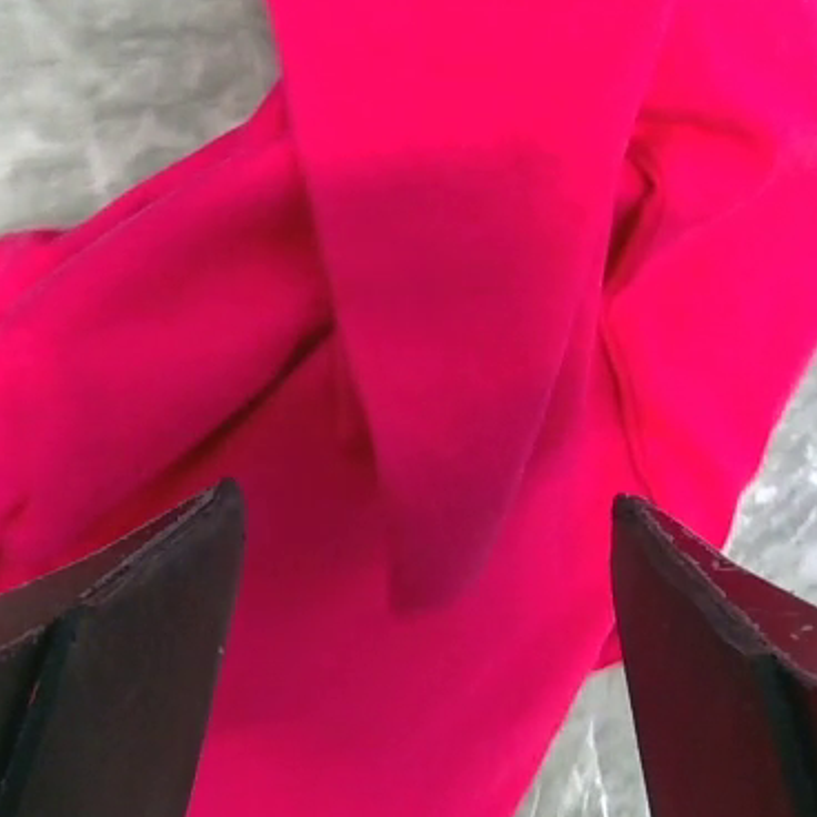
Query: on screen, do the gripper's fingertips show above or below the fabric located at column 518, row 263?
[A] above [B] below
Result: [B]
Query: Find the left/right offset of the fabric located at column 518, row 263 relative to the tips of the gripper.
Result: right 1.7 cm
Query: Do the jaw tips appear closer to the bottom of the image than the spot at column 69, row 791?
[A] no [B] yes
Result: [A]
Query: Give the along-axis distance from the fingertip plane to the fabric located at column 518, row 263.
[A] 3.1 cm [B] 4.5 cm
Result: [B]
